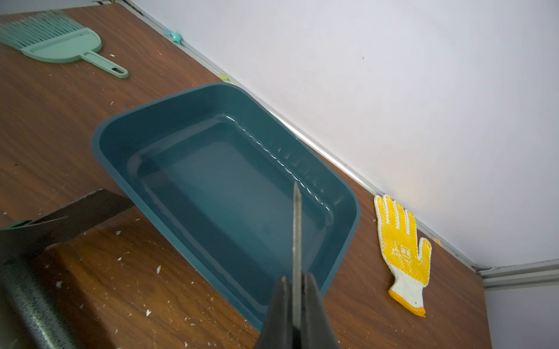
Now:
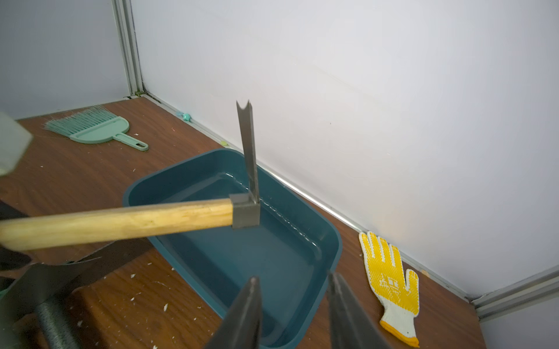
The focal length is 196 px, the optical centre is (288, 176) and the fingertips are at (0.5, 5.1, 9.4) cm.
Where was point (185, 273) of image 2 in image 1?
[174, 238]
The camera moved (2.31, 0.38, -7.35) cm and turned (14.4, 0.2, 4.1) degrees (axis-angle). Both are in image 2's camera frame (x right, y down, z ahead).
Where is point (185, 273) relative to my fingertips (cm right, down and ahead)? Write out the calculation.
In image 1: (174, 238)
Lens distortion: small, but non-square pixels can throw off triangulation
Depth by eye ≈ 26.5 cm
Right of the camera ≈ -14.0 cm
Down from the camera ≈ 12.3 cm
Offset = (right, down, depth) - fingertips = (-14.0, 12.3, 26.5) - (0.5, 5.1, 9.4) = (-14.5, 7.2, 17.1) cm
Between the fingers? no
